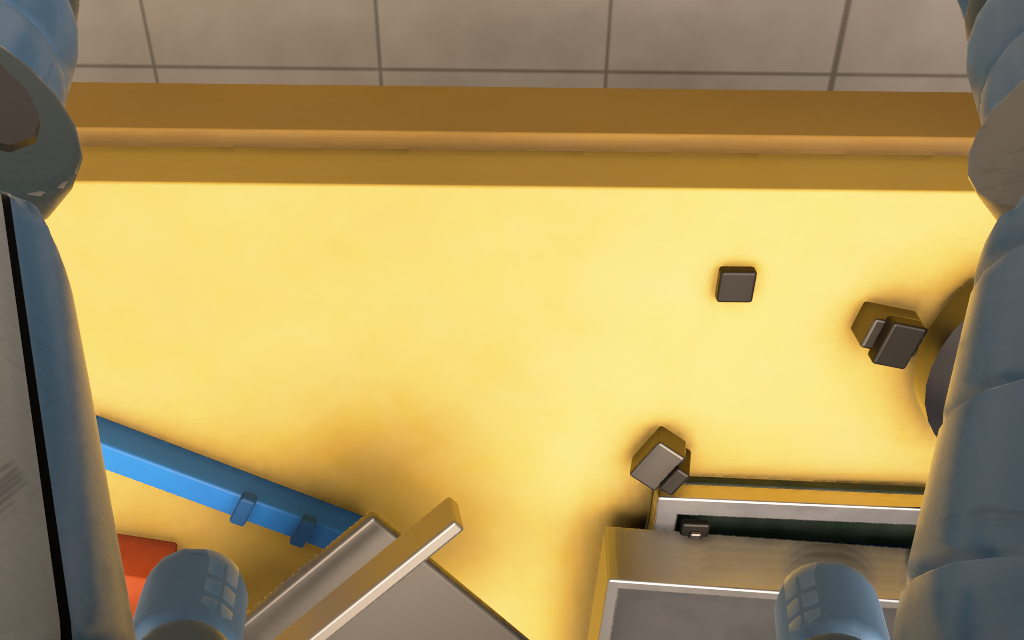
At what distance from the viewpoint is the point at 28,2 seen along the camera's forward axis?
0.089 m

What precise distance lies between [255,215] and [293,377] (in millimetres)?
107

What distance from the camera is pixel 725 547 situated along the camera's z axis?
0.561 metres

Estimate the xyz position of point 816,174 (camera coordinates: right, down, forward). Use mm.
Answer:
(164, -78, 485)

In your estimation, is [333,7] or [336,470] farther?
[333,7]

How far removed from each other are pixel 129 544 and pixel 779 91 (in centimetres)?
51.6

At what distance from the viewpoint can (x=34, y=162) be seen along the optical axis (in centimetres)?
7.5

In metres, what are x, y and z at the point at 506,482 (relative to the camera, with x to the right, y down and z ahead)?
(-0.004, 0.105, 0.580)

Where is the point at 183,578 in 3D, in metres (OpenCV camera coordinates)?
(-0.065, 0.051, 0.179)

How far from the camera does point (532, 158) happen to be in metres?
0.499

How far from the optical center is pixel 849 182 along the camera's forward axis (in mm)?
476

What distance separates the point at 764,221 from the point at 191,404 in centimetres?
35.1

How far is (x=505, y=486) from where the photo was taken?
58.2cm

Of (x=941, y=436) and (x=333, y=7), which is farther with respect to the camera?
(x=333, y=7)

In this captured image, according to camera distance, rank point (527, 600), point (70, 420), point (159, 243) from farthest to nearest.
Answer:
point (527, 600) → point (159, 243) → point (70, 420)

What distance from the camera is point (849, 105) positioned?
0.547 meters

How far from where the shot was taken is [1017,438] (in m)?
0.058

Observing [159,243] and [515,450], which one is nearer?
[159,243]

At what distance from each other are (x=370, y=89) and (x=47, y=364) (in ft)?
1.720

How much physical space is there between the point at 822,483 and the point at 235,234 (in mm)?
387

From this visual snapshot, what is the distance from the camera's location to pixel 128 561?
0.589 meters

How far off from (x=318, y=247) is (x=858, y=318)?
30.2cm

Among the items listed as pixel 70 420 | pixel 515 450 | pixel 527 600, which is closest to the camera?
pixel 70 420
